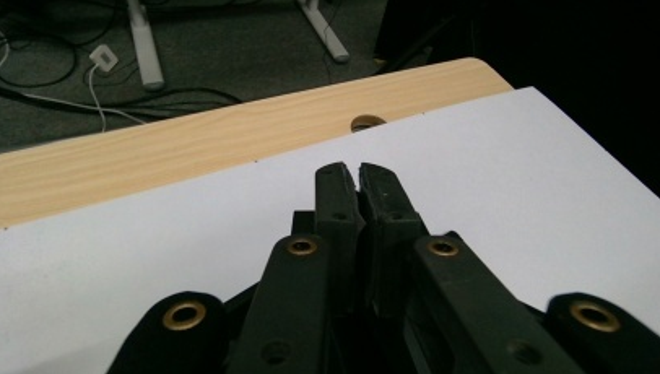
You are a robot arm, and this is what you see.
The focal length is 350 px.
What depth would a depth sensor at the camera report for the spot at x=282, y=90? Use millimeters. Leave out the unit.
1359

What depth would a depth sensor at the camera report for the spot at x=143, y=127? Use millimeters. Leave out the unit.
367

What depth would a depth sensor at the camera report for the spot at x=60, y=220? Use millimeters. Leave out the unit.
277

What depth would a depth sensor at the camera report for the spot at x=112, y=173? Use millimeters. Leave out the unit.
330

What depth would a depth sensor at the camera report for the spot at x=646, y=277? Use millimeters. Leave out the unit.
330

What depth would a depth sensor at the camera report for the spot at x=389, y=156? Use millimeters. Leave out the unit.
365

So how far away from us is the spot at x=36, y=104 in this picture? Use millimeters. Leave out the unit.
1130

